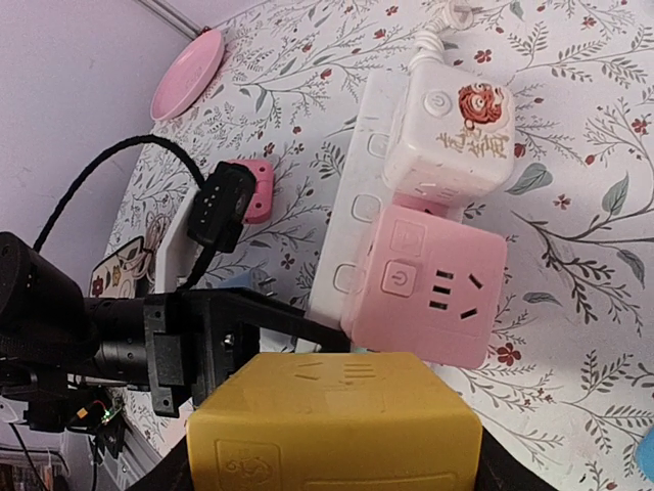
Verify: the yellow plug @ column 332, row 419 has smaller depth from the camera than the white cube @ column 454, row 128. Yes
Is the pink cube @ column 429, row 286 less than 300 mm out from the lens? Yes
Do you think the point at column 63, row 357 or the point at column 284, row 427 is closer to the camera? The point at column 284, row 427
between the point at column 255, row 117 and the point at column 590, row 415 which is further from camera The point at column 255, row 117
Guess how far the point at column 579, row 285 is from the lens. About 170 mm
